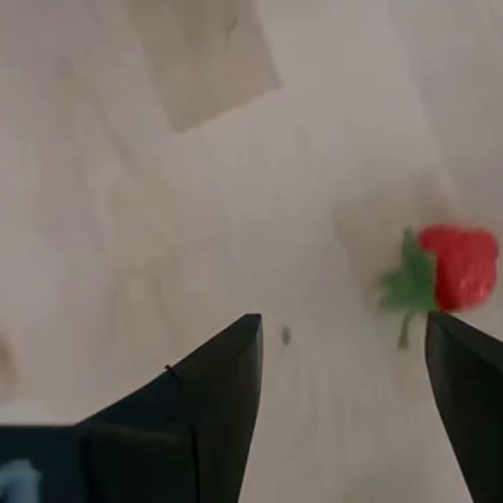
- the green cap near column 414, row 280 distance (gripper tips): 3 inches.
